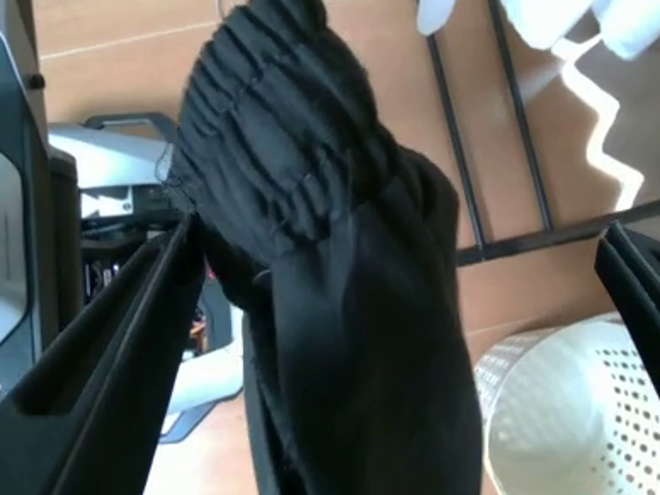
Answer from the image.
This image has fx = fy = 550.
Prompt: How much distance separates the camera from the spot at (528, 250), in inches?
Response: 47.9 in

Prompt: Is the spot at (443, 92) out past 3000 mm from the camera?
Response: no

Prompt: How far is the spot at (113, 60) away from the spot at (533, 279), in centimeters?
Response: 104.5 cm

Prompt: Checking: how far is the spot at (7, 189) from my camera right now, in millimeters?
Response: 363 mm

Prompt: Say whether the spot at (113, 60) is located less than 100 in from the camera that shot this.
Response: yes

